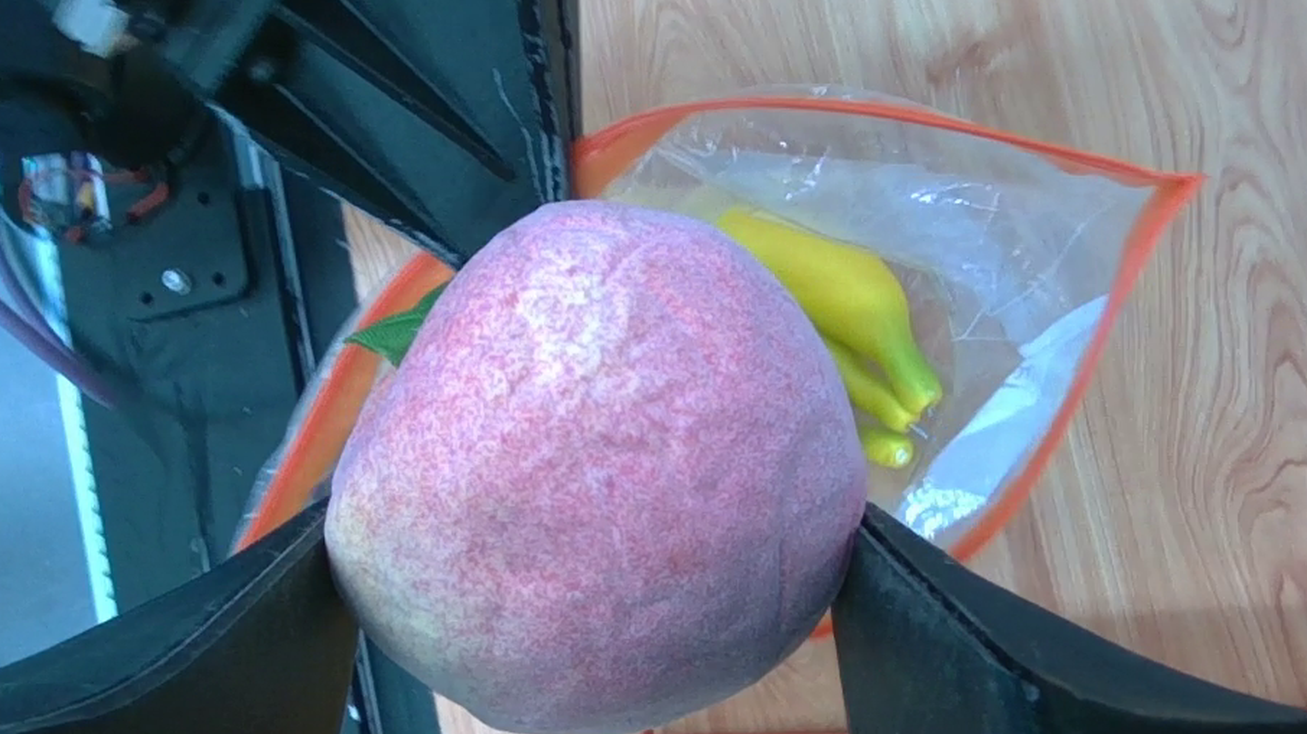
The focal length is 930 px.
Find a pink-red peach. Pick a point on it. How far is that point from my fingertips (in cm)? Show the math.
Where the fingertips would meet: pixel (585, 522), depth ~ 14.9 cm
Pink-red peach: pixel (600, 473), depth ~ 10.9 cm
Forward = object depth - fingertip depth = 10.9 - 14.9 = -4.0 cm
Right of the fingertips ~ 0.2 cm
Down from the fingertips ~ -1.0 cm
Straight-line distance = sqrt(forward**2 + right**2 + down**2) = sqrt((-4.0)**2 + 0.2**2 + (-1.0)**2) = 4.1 cm
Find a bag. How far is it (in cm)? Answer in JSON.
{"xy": [978, 182], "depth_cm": 38.3}
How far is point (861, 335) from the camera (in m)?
0.34
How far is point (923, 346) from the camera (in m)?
0.38
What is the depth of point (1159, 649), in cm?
36.7
